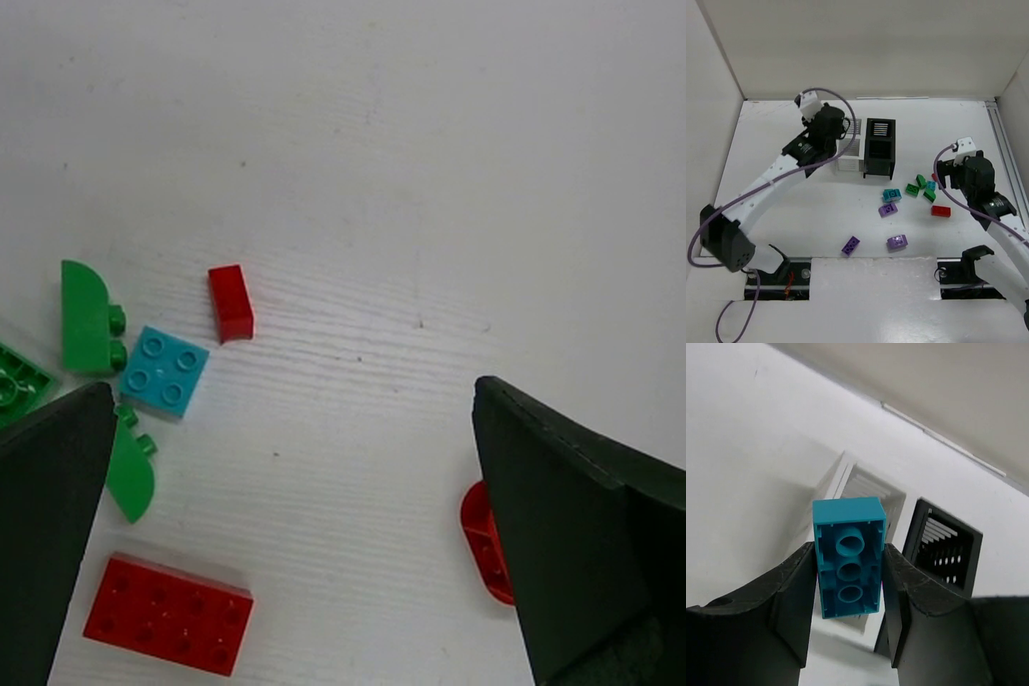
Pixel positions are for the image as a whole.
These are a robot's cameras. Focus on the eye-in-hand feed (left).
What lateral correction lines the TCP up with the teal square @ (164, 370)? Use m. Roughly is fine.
0.06 metres left
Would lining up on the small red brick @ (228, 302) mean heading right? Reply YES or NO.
NO
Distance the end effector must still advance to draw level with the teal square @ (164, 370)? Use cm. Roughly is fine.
8 centimetres
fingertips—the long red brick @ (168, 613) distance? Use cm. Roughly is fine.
16 centimetres
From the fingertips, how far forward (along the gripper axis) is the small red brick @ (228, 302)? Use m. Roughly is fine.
0.11 metres
